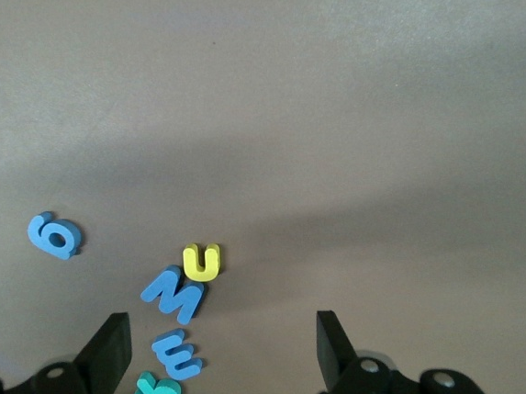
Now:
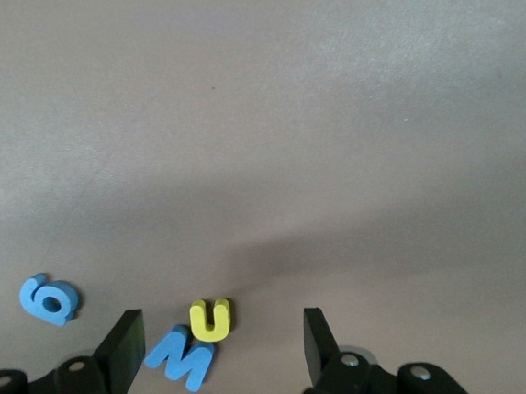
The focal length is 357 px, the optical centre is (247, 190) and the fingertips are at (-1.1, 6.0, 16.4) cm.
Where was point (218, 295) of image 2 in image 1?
[210, 240]
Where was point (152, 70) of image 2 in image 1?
[156, 21]
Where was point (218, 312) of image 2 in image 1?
[209, 255]
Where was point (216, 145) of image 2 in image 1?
[214, 99]
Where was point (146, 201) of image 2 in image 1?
[146, 149]
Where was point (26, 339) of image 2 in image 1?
[33, 270]
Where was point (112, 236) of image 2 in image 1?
[114, 180]
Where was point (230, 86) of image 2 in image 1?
[231, 42]
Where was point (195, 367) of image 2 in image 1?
[186, 303]
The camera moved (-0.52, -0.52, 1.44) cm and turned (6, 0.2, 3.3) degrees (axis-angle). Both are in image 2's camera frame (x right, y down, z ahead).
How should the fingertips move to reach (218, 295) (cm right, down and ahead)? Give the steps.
Same point in image 1: (210, 240)
Lens distortion: small
Without the rotation = (210, 240) rotated by (-6, -0.2, -3.3) degrees = (212, 281)
Shift in y = 281 − 295 = -14 px
Pixels from centre = 281 − 190 = 91 px
Depth = (focal length × move down − pixels from centre × move ahead) ÷ shift = (357 × (-0.52) − 91 × 1.44) ÷ (-14) = (-185.64 − 131.04) ÷ (-14) = -316.68 ÷ (-14) = 22.6 cm
Right of the camera = (x − centre x) × depth ÷ focal length = (218 − 247) × 22.6 ÷ 357 = -1.8 cm
Down from the camera = (y − centre y) × depth ÷ focal length = (295 − 190) × 22.6 ÷ 357 = 6.6 cm
Offset = (right, down, depth) − fingertips = (-1.8, 6.6, 22.6) − (-1.1, 6.0, 16.4) = (-0.7, 0.6, 6.2) cm
Between the fingers? no
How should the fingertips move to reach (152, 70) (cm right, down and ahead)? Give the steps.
Same point in image 1: (156, 21)
Lens distortion: small
Without the rotation = (156, 21) rotated by (-6, -0.2, -3.3) degrees = (150, 70)
Shift in x = 150 − 152 = -2 px, too small to triangulate
Estimated depth ≈ 19.8 cm
Right of the camera = (x − centre x) × depth ÷ focal length = (152 − 247) × 19.8 ÷ 357 = -5.3 cm
Down from the camera = (y − centre y) × depth ÷ focal length = (70 − 190) × 19.8 ÷ 357 = -6.7 cm
Offset = (right, down, depth) − fingertips = (-5.3, -6.7, 19.8) − (-1.1, 6.0, 16.4) = (-4.2, -12.7, 3.4) cm
Between the fingers? no
